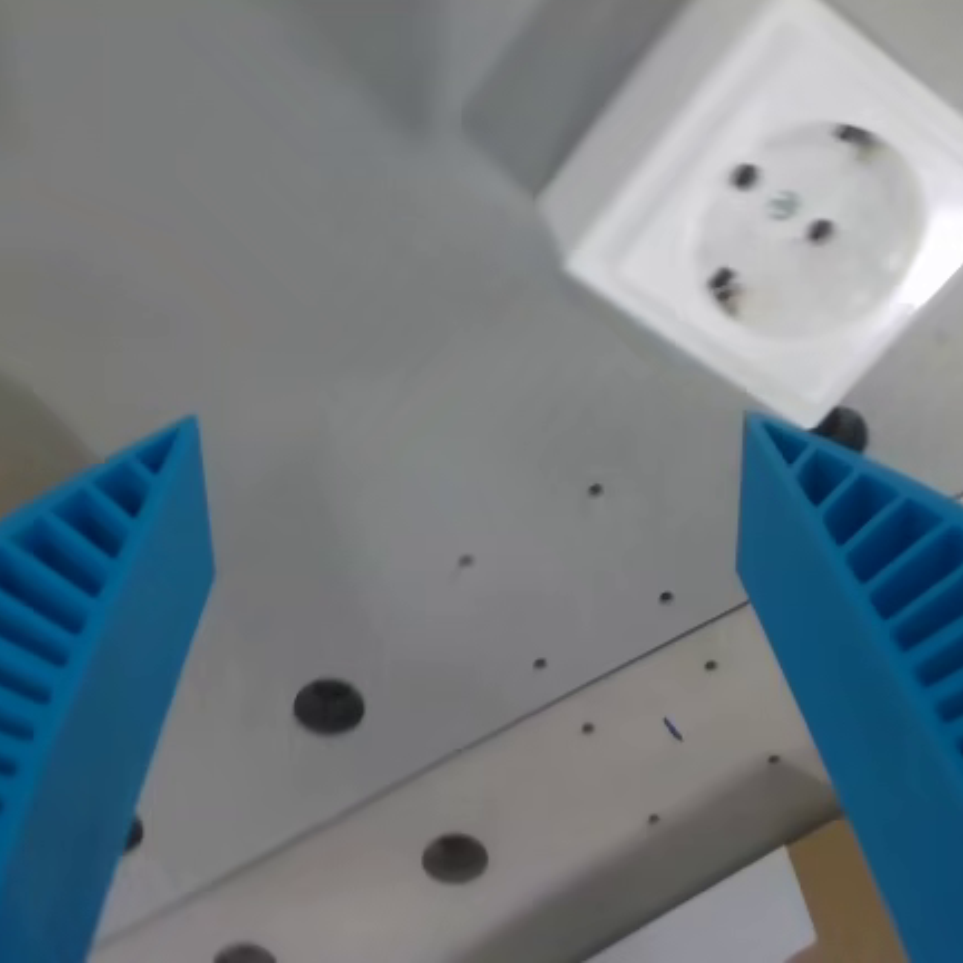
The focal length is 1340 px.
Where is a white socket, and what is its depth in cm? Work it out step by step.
Position in the image: (770, 195)
Edge pixels: (626, 80), (913, 314)
Apparent size = √((913 - 626)² + (314 - 80)²) = 370 px
Physical size ≈ 7.4 cm
Depth = focal length × physical size / apparent size = 1340 × 7.4 / 370 = 26.8 cm
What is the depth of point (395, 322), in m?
0.30
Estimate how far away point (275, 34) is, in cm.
27.1
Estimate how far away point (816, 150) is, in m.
0.25
